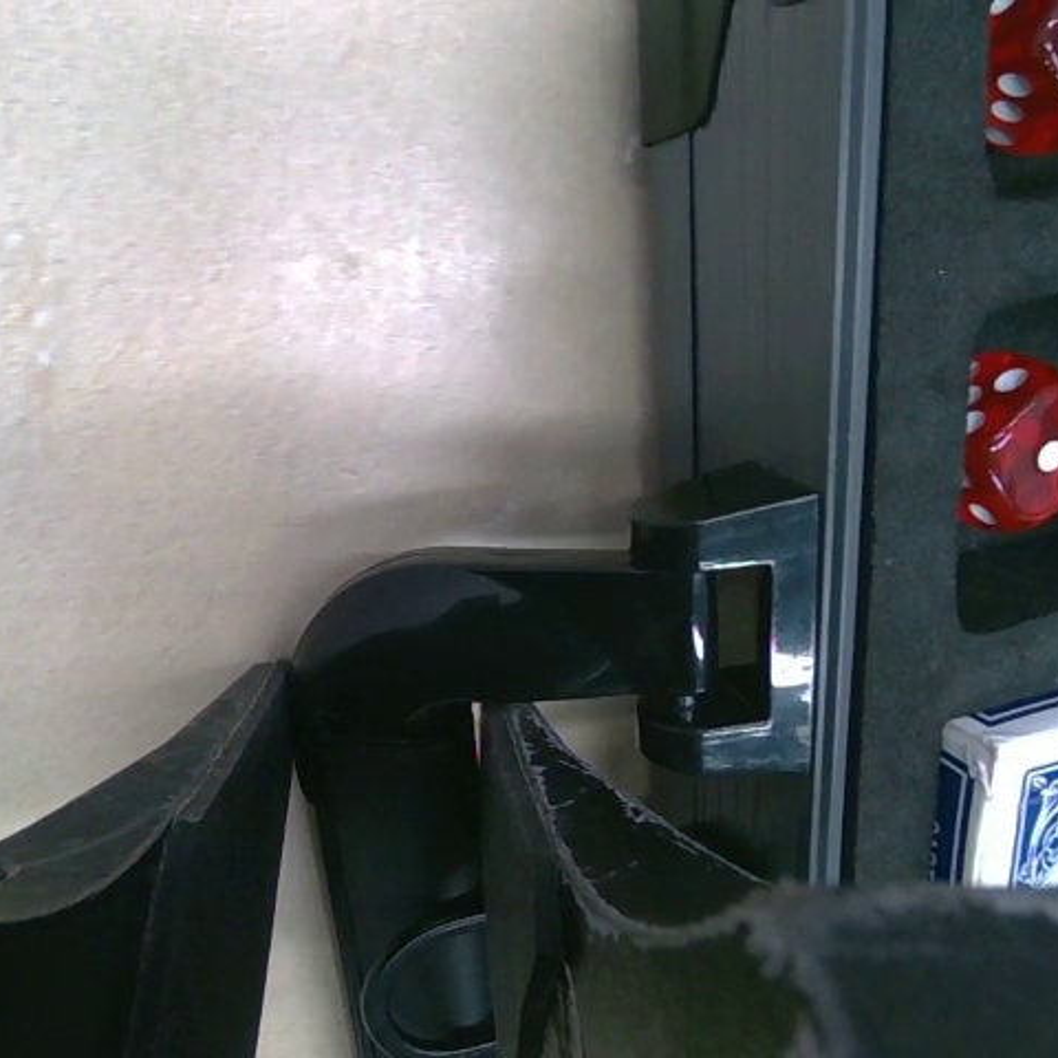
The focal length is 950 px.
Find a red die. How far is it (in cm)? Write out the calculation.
Location: (1032, 419)
Edges: (1029, 527), (1039, 362)
Apparent size = √((1039 − 1029)² + (527 − 362)²) = 165 px
Actual size ≈ 1.9 cm
Distance from the camera = focal length × actual size ÷ apparent size = 950 × 1.9 ÷ 165 = 10.9 cm
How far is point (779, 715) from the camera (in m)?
0.106
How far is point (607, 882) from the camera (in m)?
0.071
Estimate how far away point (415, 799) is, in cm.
13.6
